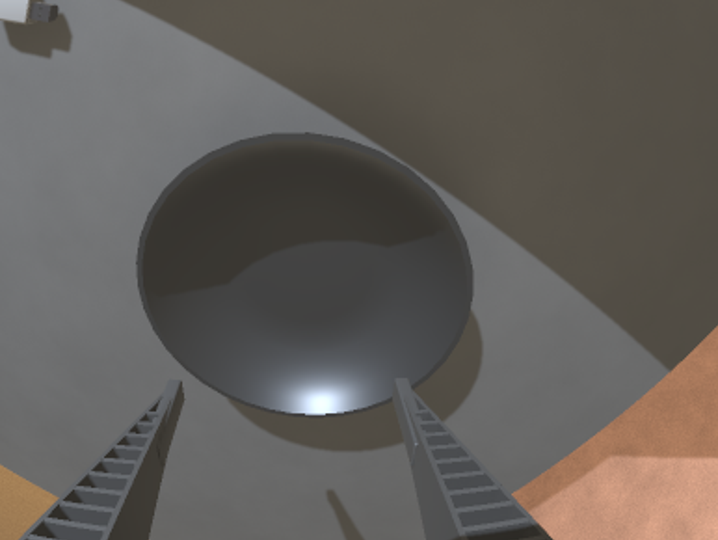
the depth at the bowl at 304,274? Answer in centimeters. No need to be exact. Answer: Around 24 cm
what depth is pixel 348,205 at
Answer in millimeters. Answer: Around 219 mm
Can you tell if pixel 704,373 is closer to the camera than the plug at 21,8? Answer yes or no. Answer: No
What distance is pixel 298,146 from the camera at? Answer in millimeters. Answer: Around 183 mm
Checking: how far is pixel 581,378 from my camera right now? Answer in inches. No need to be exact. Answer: Around 11 in
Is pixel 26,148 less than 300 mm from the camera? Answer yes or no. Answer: Yes
